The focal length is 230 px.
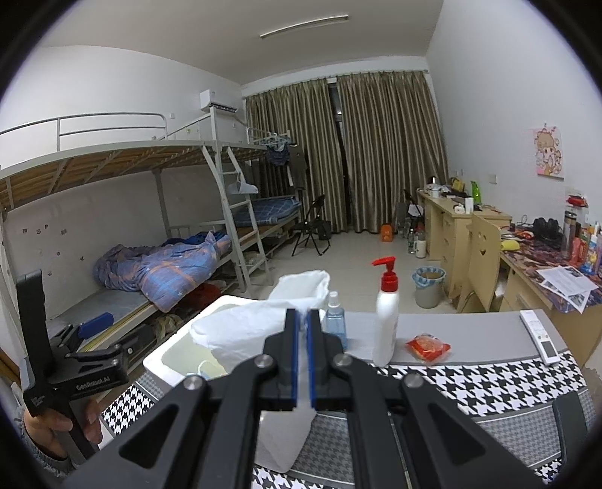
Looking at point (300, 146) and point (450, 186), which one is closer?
point (450, 186)

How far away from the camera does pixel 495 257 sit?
0.760 m

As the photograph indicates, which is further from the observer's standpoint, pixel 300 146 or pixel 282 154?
pixel 300 146

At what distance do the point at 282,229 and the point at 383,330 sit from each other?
3.251 meters

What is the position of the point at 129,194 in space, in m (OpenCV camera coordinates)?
(-1.817, -0.650, 1.874)

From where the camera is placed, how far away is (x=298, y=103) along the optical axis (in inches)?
131.50

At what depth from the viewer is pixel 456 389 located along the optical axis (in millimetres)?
271

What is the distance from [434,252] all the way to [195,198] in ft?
10.116

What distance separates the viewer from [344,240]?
3.561 metres

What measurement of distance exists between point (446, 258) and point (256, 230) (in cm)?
179.7

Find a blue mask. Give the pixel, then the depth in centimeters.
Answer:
(205, 367), 26.5 centimeters

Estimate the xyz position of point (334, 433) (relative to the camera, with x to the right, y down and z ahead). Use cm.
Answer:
(4.7, 25.4, 25.7)

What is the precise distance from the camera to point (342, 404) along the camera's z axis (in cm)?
6.5

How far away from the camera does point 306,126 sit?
3461 mm

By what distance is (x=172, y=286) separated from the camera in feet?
4.172

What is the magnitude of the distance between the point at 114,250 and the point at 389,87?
4.285 m

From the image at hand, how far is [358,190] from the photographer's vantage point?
11.772 feet

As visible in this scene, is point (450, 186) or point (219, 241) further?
point (450, 186)
